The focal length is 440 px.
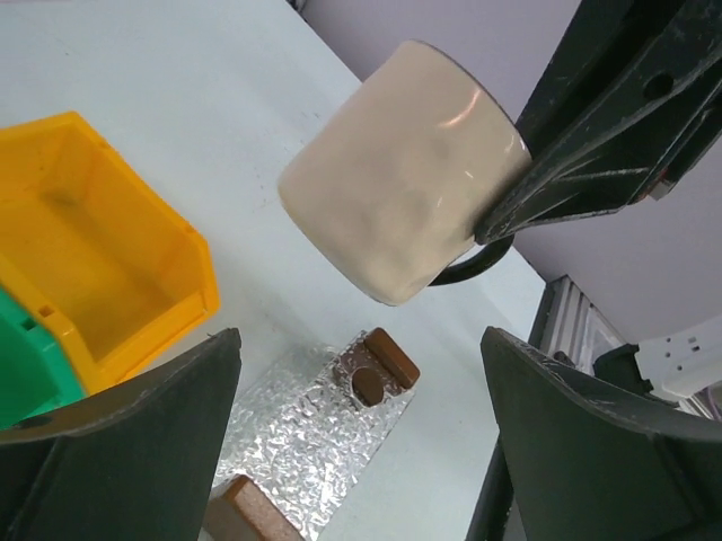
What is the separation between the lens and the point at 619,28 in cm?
16.2

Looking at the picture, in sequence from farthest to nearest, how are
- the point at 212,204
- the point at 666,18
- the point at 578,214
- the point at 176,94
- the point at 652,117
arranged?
the point at 176,94 > the point at 212,204 > the point at 578,214 > the point at 652,117 > the point at 666,18

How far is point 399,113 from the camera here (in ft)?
0.573

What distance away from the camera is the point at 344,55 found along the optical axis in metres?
0.810

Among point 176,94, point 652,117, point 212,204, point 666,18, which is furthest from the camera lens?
point 176,94

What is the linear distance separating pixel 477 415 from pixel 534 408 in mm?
473

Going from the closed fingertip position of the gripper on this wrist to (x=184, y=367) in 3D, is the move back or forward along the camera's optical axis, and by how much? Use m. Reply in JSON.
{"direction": "back", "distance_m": 0.047}

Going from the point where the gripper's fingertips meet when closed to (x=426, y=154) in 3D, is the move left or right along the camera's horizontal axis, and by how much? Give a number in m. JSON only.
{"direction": "right", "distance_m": 0.026}

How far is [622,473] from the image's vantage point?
0.066m

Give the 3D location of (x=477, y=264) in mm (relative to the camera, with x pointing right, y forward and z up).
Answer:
(60, 235, 5)

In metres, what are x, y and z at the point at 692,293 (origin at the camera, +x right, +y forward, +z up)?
(0.565, 0.753, -0.034)

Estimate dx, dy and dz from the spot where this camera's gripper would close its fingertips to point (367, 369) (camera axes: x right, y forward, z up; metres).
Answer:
(0.004, 0.249, -0.068)

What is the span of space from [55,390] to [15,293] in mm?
63

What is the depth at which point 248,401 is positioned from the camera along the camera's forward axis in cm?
38.3

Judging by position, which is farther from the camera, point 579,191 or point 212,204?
point 212,204

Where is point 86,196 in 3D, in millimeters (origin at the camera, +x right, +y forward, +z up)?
(-231, 362, 64)

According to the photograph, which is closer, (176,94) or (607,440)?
(607,440)

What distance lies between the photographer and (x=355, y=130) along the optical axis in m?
0.181

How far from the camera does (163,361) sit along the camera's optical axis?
35.6 centimetres

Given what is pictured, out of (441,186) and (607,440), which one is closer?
(607,440)

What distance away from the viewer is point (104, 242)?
37.3 centimetres

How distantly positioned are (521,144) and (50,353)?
0.897 feet

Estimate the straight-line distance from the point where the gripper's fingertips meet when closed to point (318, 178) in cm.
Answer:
6.9

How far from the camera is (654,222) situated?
0.723 m

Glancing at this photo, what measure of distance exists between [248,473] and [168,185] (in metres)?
0.284

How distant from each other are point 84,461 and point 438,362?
1.647 ft

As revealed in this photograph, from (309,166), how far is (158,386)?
0.120 meters
